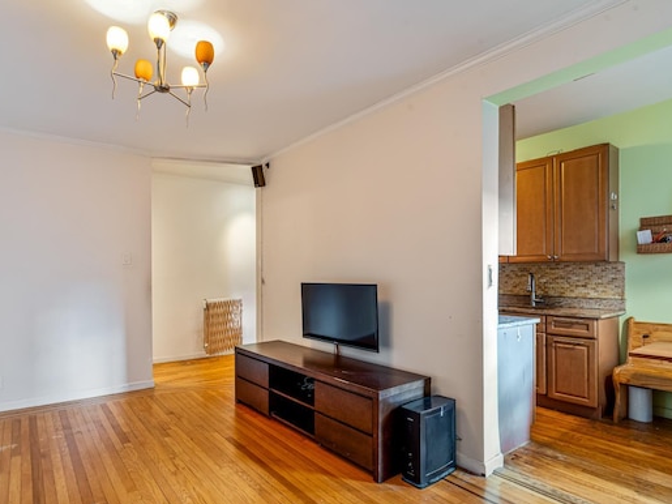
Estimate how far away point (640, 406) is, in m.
3.324
